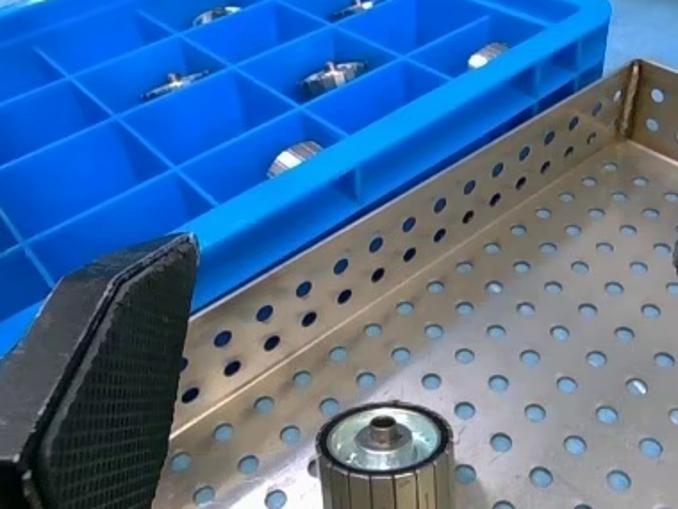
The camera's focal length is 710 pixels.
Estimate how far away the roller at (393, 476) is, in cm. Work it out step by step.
Real size ≈ 3.3 cm
Edges: (320, 481), (454, 472)
Size in pixels = √((454 − 320)² + (481 − 472)²) = 134 px
Distance = focal length × real size ÷ size in pixels = 710 × 3.3 ÷ 134 = 17.5 cm
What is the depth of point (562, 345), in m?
0.23
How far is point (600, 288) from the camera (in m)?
0.25
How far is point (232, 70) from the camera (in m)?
0.31
